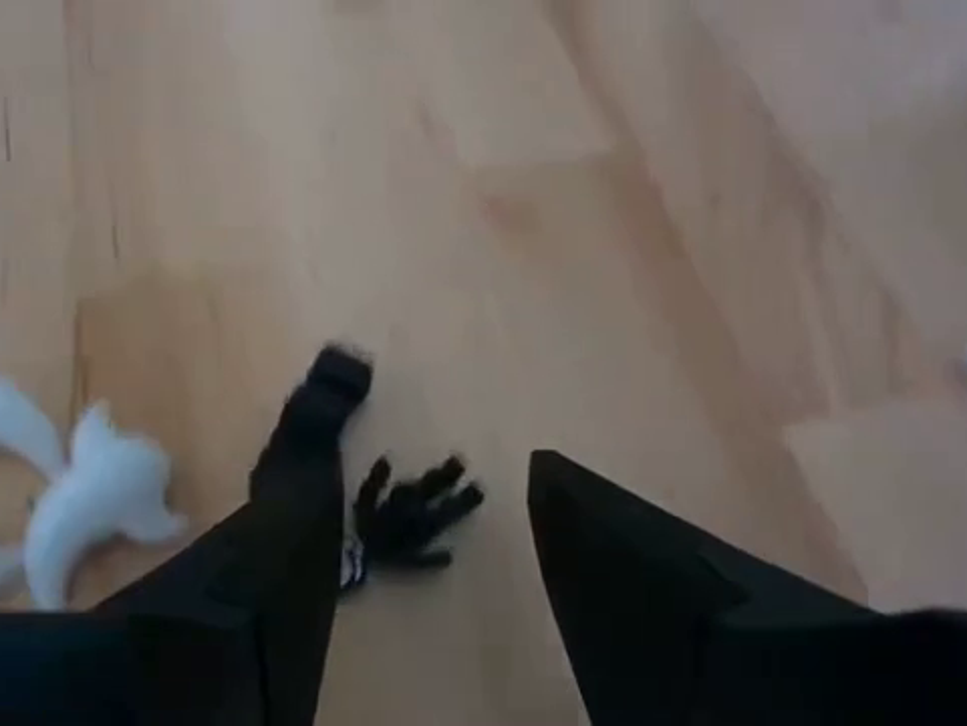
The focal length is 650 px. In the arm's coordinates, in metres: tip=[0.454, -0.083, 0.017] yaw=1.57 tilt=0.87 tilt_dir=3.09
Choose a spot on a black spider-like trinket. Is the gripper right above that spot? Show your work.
Black spider-like trinket: pixel (416, 513)
Where the gripper would land: (439, 511)
Error right in the image ~ -0.005 m
Error up in the image ~ -0.001 m
Image right, in the arm's axes = (cos(yaw), sin(yaw)) = (cos(1.57), sin(1.57)) = (0.001, 1.000)
Image up, in the arm's axes = (-sin(yaw), cos(yaw)) = (-1.000, 0.001)
Move = error right * image right + error up * image up = -0.005 * (0.001, 1.000) + (-0.001) * (-1.000, 0.001) = (0.001, -0.005) m
New position = tip + move = (0.454, -0.083) + (0.001, -0.005) = (0.455, -0.088) m
Length of the move = sqrt(0.001**2 + (-0.005)**2) = 0.005 m
Lined up (within 0.02 m)? 0.005 < 0.02, so yes
